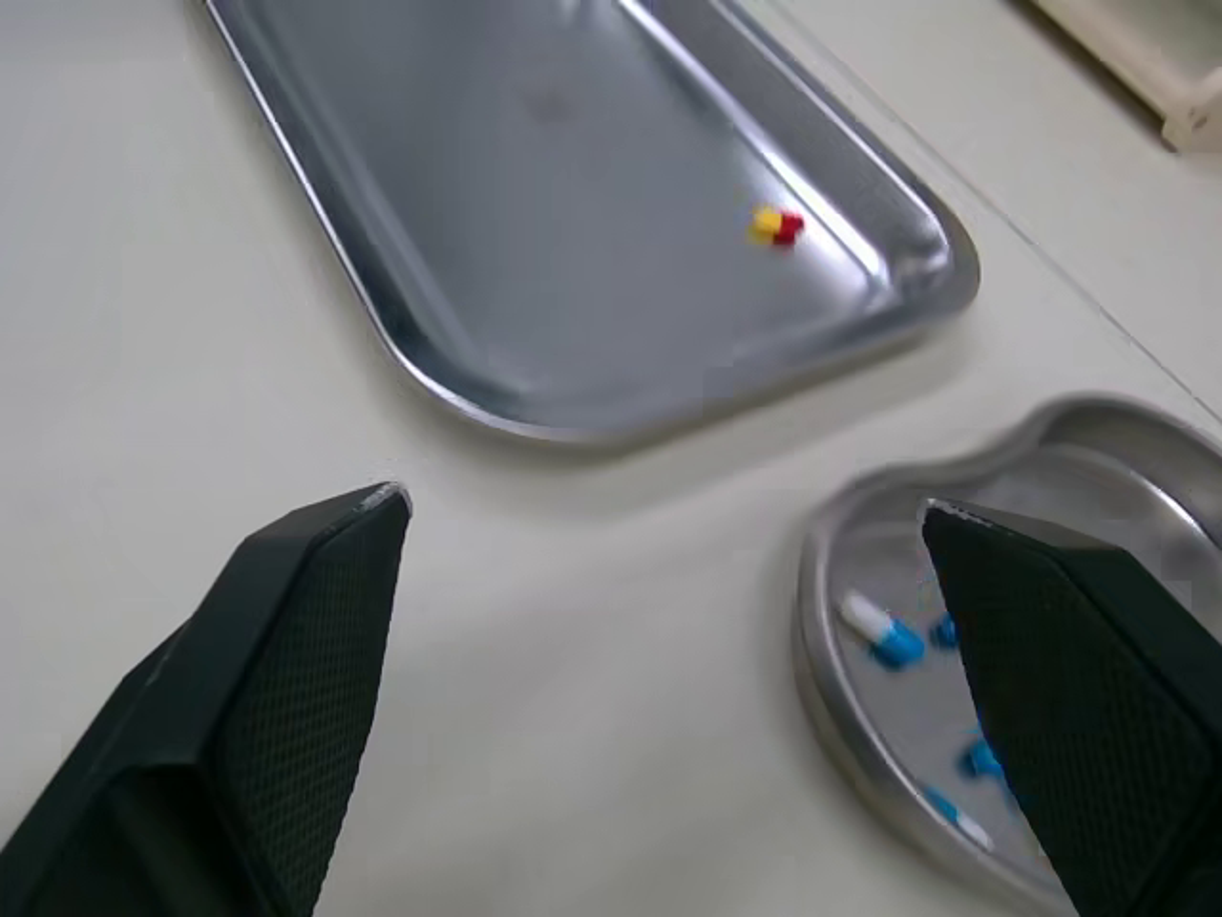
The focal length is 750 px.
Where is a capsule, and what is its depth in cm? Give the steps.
Location: (898, 648)
Endpoints: (843, 600), (915, 662)
Size in the image = √((915 - 843)² + (662 - 600)²) = 95 px
Real size ≈ 2.2 cm
Depth = focal length × real size / size in the image = 750 × 2.2 / 95 = 17.4 cm
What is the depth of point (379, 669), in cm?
8.8
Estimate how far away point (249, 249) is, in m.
0.221
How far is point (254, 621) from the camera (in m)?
0.063
